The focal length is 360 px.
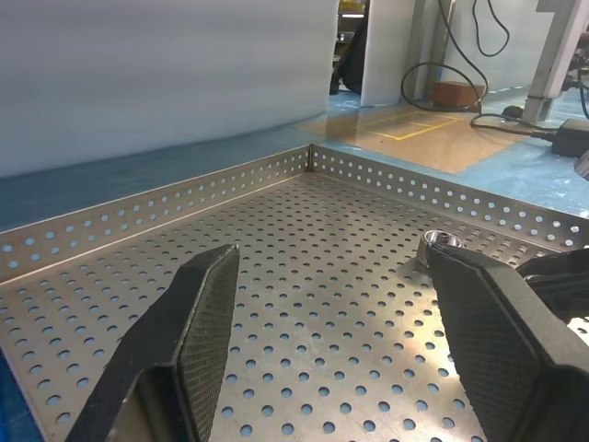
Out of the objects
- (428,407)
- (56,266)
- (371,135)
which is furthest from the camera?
(371,135)

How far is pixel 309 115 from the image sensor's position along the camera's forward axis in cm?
81.8

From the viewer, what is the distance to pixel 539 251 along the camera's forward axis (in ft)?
1.10

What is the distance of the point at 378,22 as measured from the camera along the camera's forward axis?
85.9 cm

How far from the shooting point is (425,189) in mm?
424

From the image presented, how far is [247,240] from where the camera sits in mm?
348

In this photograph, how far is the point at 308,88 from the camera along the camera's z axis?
77.7cm

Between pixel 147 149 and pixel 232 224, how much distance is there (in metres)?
0.28

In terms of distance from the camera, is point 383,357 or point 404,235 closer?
point 383,357

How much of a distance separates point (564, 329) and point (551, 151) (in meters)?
0.74

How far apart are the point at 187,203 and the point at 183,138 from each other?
0.26 meters

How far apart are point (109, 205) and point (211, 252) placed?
0.901 ft

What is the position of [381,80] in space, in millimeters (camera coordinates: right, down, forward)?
(228, -371, 940)

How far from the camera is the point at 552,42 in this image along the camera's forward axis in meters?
0.76

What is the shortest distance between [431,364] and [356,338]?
1.88 inches

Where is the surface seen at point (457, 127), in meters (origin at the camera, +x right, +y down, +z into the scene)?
(0.366, -0.212, 0.802)

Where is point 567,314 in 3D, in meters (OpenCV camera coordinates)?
(0.179, 0.061, 0.232)

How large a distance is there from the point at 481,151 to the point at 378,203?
0.33 metres

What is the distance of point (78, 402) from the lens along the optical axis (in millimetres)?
190

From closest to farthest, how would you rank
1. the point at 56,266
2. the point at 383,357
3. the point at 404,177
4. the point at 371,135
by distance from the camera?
the point at 383,357, the point at 56,266, the point at 404,177, the point at 371,135

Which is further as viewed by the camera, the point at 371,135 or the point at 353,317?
the point at 371,135

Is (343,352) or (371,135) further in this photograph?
(371,135)

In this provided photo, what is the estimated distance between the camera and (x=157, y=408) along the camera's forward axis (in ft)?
0.20
